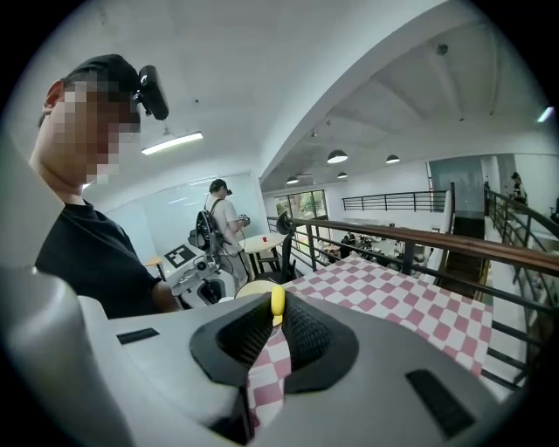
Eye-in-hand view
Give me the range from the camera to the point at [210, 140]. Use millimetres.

2493 mm

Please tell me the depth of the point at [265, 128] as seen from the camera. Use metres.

1.975 m

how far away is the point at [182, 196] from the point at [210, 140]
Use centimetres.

149.8 cm

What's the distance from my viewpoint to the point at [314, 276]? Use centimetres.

83.6 cm

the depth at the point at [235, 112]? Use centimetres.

187.5 cm

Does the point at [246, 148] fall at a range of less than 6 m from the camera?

Yes

